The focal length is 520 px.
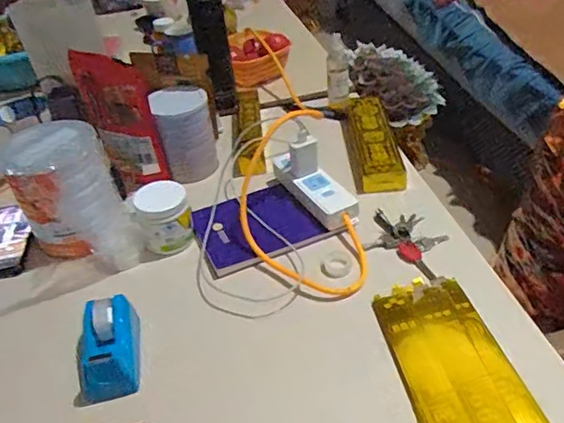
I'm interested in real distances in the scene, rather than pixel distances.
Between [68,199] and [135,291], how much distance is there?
0.155 meters

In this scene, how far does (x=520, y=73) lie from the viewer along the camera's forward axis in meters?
1.494

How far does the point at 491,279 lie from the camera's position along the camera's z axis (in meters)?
0.685

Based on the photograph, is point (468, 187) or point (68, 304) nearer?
point (68, 304)

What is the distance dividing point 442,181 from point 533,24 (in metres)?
0.567

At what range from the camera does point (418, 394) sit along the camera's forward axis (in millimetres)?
542

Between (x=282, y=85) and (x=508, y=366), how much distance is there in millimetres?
818

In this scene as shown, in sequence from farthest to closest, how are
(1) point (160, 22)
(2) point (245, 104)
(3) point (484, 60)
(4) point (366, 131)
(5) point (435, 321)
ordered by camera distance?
(3) point (484, 60)
(1) point (160, 22)
(2) point (245, 104)
(4) point (366, 131)
(5) point (435, 321)

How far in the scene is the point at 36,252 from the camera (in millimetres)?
768

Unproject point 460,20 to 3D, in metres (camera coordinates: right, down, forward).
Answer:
(0.549, -0.587, 1.593)

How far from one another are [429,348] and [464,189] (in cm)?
115.5

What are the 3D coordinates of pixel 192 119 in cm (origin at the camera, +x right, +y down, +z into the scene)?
(-14.7, -15.0, 85.9)

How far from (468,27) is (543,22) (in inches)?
10.41

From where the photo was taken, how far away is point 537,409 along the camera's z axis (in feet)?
1.712

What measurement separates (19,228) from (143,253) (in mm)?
226

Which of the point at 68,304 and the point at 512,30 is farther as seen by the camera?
the point at 512,30

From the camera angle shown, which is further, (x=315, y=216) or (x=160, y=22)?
(x=160, y=22)

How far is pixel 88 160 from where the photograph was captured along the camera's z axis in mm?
718

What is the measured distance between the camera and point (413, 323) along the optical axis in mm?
606

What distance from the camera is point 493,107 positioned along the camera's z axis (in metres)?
1.574

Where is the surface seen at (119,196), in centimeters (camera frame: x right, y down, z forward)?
(-22.6, -2.1, 73.1)

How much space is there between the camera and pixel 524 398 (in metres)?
0.530

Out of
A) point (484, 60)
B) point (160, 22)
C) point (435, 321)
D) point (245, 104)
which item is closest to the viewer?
point (435, 321)
